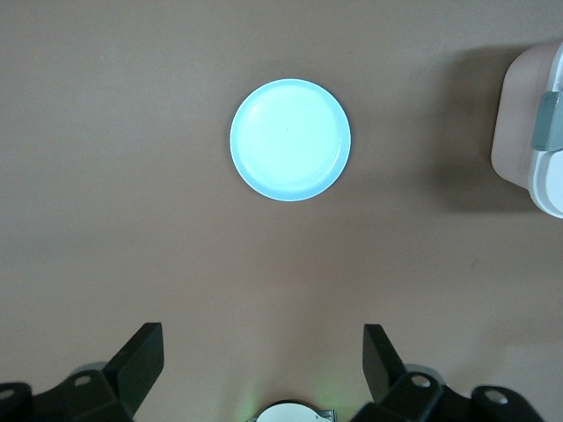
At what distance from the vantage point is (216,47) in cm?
49.9

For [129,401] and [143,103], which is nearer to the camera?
[129,401]

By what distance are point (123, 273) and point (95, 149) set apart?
0.225 meters

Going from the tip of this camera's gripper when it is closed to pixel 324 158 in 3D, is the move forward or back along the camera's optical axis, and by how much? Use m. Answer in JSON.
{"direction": "forward", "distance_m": 0.379}

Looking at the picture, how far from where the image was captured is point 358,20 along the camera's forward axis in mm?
487

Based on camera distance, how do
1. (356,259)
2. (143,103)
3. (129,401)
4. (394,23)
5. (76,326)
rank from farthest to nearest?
1. (76,326)
2. (356,259)
3. (143,103)
4. (394,23)
5. (129,401)

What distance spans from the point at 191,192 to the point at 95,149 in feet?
0.546

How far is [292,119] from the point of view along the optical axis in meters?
0.525

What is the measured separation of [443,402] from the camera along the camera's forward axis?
9.9 centimetres

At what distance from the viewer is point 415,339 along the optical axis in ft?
2.163

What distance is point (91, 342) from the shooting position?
66.5 cm

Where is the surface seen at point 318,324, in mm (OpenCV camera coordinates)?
(64, 210, 648)

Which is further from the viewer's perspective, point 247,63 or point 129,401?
point 247,63

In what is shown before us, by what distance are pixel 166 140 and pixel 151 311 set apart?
32.4 cm

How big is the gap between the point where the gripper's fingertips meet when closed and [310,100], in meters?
0.425

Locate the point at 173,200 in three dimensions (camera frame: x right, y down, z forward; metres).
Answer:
(-0.186, -0.023, 0.573)

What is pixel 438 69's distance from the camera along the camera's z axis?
0.507 m

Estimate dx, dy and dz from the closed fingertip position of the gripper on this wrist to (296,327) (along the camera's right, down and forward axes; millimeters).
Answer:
(34, 153, 486)

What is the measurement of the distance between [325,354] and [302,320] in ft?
0.303

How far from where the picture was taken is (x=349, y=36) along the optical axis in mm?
494

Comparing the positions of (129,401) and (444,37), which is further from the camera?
(444,37)

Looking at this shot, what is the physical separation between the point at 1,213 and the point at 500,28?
0.849 metres

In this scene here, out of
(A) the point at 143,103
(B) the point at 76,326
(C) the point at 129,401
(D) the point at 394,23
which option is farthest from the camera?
(B) the point at 76,326

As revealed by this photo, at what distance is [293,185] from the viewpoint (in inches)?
21.90

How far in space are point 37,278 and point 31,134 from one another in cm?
26.3

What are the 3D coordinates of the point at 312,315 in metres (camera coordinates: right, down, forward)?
(0.054, 0.189, 0.642)

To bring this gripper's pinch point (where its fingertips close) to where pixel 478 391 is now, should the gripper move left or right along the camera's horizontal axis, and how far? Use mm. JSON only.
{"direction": "right", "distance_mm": 69}
